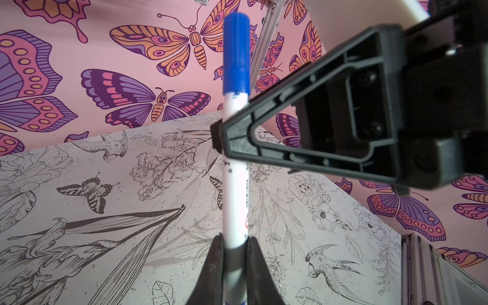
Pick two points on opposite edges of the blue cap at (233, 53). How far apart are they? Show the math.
Real span ~ 1.2 cm
Edge pixels: (223, 53), (249, 53)
Span in pixels = 249 - 223 = 26 px
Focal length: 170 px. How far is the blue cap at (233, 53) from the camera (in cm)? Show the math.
Depth = focal length * real span / span in pixels = 170 * 1.2 / 26 = 7.8 cm
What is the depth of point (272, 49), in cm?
66.1
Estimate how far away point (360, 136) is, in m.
0.083
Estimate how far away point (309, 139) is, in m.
0.109
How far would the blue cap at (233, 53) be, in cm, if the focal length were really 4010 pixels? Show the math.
Depth = focal length * real span / span in pixels = 4010 * 1.2 / 26 = 185.1 cm
